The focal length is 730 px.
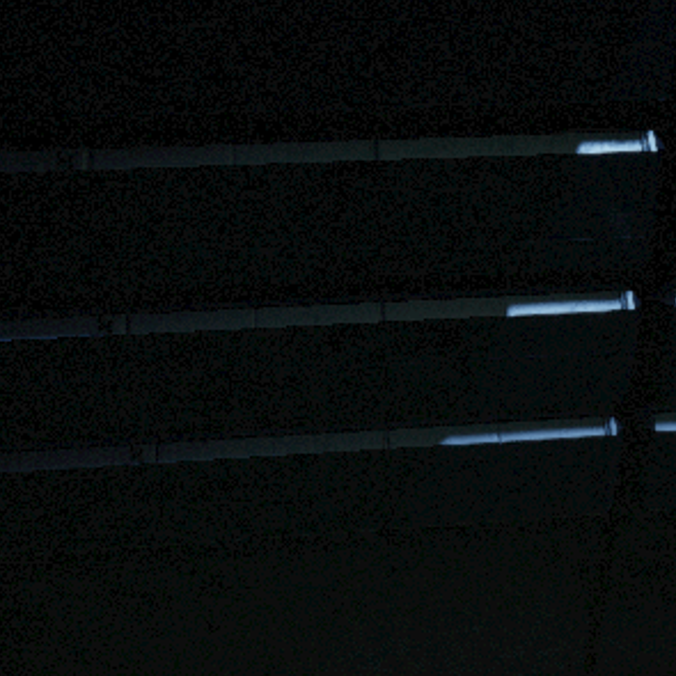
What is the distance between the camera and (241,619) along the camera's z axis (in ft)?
18.9

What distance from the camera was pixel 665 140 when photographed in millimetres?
4257

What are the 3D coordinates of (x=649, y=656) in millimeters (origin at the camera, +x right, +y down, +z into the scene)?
(2749, 2805, 5988)

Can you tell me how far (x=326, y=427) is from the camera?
4940mm

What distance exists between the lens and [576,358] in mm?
4507

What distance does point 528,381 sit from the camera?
15.0ft

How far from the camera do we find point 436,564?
5526 millimetres

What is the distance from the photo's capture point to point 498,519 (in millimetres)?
5065

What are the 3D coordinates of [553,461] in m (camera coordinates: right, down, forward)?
(1.50, 0.86, 4.85)

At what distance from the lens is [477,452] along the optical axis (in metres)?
4.82

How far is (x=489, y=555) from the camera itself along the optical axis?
5487 millimetres

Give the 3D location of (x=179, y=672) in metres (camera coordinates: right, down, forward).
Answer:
(-1.25, 2.76, 6.03)
